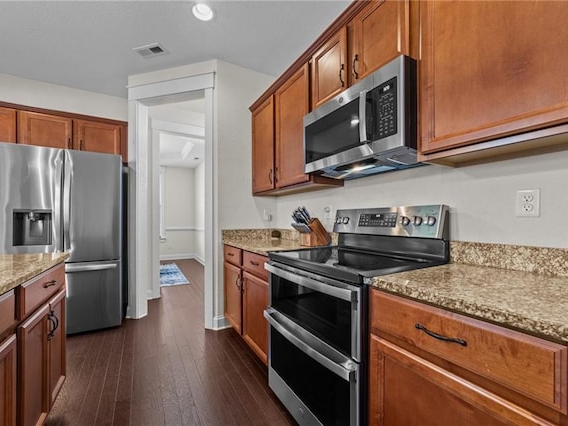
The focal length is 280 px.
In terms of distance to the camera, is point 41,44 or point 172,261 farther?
point 172,261

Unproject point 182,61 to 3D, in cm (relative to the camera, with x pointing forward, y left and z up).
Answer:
(287, 105, 156)

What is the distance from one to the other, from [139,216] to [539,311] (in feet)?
10.8

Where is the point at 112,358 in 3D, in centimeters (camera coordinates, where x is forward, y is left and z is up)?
(220, 136, -115)

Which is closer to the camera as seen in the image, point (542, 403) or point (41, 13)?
point (542, 403)

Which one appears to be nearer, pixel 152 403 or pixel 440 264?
pixel 440 264

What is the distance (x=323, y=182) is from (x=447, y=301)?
139cm

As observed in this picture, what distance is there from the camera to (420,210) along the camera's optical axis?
151cm

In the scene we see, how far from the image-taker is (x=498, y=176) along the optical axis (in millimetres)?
1280

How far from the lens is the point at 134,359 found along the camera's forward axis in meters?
2.18

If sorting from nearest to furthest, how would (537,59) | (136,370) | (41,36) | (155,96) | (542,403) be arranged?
(542,403) → (537,59) → (136,370) → (41,36) → (155,96)

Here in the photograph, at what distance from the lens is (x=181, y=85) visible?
2945mm

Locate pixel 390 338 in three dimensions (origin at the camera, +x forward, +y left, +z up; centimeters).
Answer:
(102, -38, -45)

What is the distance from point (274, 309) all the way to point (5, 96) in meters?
3.77

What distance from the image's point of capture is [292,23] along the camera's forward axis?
2.33 meters

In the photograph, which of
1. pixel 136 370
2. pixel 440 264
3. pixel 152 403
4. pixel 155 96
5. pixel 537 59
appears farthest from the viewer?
pixel 155 96

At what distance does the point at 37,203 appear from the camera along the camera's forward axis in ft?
8.37

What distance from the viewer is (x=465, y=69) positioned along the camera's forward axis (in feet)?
3.64

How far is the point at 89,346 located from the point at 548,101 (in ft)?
10.8

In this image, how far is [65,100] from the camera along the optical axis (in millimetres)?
3301

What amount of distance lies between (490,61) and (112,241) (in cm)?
320

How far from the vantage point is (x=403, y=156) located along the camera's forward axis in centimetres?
143

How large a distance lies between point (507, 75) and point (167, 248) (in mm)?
7389
